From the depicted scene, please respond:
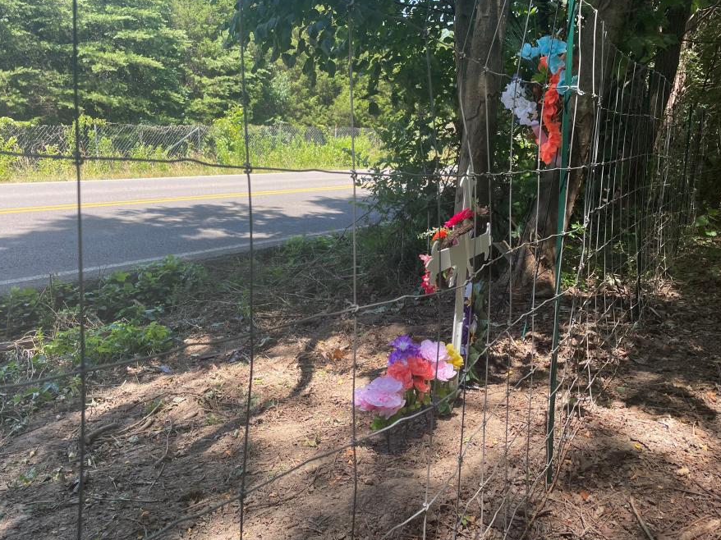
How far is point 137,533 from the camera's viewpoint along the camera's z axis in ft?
7.23

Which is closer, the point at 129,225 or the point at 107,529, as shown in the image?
the point at 107,529

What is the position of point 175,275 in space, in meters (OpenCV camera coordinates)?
(-1.41, 0.04, 4.92)

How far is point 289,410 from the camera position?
10.1ft

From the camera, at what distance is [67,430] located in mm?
2911

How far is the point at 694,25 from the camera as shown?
7038 mm

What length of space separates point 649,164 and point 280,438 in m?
3.35

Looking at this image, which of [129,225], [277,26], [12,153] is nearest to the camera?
[12,153]

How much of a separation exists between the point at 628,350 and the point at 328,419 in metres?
1.97

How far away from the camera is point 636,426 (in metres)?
2.98

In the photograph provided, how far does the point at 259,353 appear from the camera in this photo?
377 centimetres

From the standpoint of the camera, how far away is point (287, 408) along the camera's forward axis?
3.10 m

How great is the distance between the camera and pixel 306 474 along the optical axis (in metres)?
2.50

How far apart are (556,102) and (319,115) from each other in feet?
5.01

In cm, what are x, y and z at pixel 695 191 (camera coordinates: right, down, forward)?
(368, -86, 720)

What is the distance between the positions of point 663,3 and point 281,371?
357cm

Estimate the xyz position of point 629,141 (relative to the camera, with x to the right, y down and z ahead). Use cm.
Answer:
(163, -78, 396)

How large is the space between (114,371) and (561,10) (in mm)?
3484

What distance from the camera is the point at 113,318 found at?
424 centimetres

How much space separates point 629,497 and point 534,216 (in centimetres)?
183

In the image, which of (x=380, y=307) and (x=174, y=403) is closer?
(x=174, y=403)

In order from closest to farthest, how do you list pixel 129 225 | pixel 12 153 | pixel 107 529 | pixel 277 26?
pixel 12 153 < pixel 107 529 < pixel 277 26 < pixel 129 225
